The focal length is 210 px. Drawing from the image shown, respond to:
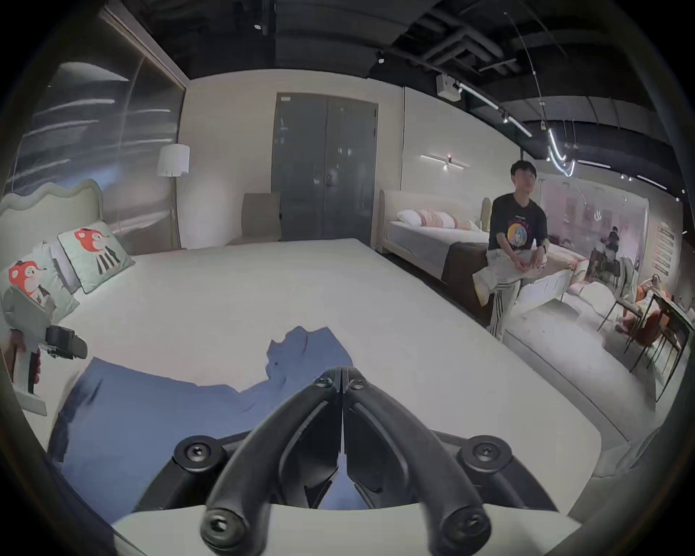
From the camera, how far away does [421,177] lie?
113.73 inches

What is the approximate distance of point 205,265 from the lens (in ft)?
2.541

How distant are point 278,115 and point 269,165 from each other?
727mm

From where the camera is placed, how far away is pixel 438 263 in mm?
1796

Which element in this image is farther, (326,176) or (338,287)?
(326,176)

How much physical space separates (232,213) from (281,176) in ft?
2.632

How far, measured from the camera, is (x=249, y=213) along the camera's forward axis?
1.702 meters

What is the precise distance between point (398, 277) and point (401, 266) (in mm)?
1837

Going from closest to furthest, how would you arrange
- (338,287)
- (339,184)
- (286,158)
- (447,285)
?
(338,287), (447,285), (286,158), (339,184)

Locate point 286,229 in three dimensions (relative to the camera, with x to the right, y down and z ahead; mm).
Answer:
(-832, -676, 2681)

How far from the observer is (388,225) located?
2.787m

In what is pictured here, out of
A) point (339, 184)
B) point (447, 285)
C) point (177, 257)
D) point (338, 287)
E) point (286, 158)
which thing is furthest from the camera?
point (339, 184)

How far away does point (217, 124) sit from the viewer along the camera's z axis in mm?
1830

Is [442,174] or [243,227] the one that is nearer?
[243,227]

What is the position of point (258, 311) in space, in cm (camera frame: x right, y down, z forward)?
(-22.1, 8.0, 47.9)

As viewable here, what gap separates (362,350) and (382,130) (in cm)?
315.8

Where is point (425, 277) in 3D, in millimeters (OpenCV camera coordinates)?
(809, -18, 2038)

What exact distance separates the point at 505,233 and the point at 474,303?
568 mm

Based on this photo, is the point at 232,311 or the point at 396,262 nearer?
the point at 232,311

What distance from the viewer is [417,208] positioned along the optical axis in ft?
9.200

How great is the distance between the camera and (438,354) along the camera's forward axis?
1.185ft

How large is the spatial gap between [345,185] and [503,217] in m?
2.109

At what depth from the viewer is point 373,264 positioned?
0.870 m
